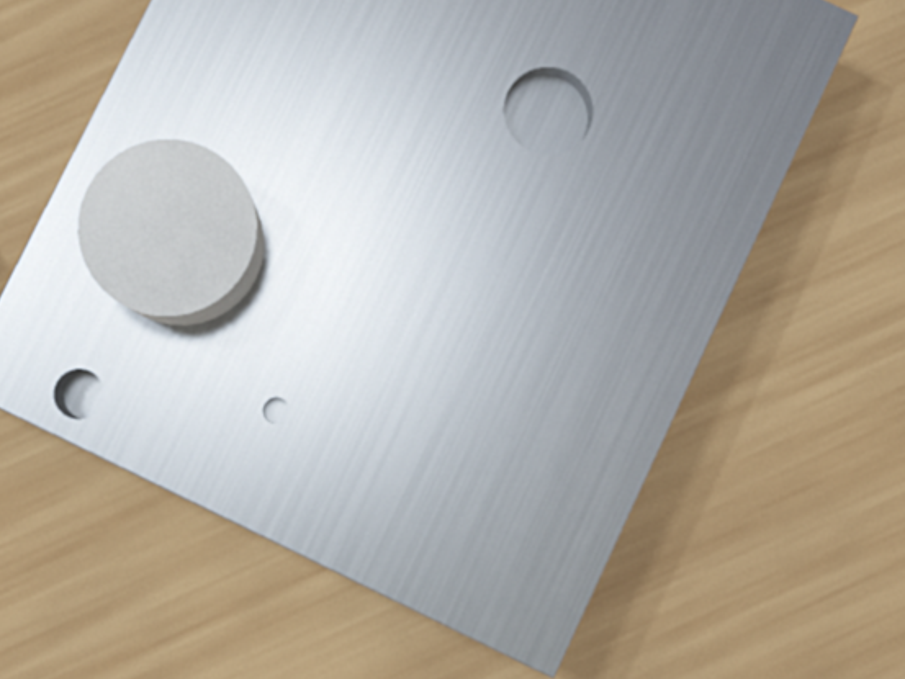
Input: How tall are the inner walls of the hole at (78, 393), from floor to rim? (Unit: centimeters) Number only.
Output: 1.1
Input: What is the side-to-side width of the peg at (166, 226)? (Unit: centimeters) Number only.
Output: 4.3
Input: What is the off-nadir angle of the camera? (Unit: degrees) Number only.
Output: 7
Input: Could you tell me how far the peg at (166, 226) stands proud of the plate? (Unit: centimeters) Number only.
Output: 2.4
